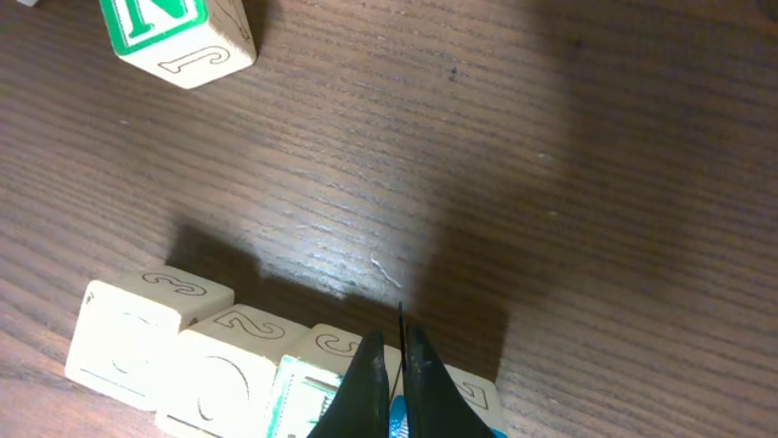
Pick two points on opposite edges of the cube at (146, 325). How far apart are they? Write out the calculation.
True size ≈ 4.0 cm
Edges: (115, 398), (171, 268)
Size in pixels = √((171 - 115)² + (398 - 268)²) = 142 px
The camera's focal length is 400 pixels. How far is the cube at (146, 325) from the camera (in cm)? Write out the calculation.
Distance = focal length × true size / size in pixels = 400 × 4.0 / 142 = 11.3 cm
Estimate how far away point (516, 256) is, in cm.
12.2
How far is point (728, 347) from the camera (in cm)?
11.4
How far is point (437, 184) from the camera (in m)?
0.12
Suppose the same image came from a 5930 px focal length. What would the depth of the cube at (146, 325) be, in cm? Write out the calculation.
Distance = focal length × true size / size in pixels = 5930 × 4.0 / 142 = 167.0 cm
